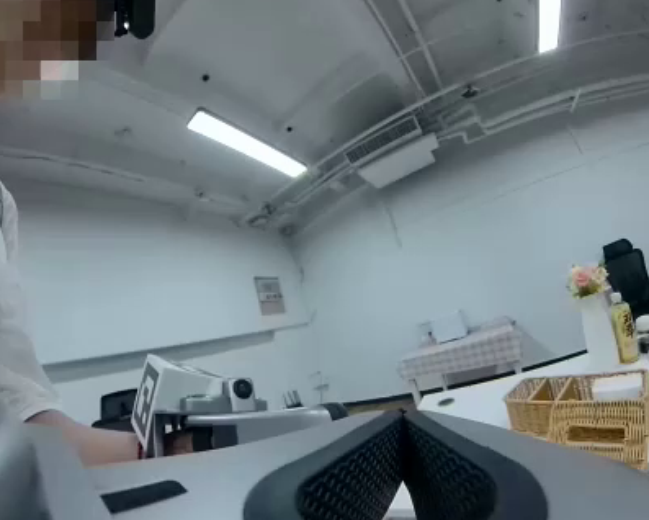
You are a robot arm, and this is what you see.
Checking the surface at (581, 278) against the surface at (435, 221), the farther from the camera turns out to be the surface at (435, 221).
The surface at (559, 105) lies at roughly 1.67m from the camera.
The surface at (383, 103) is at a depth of 2.51m.
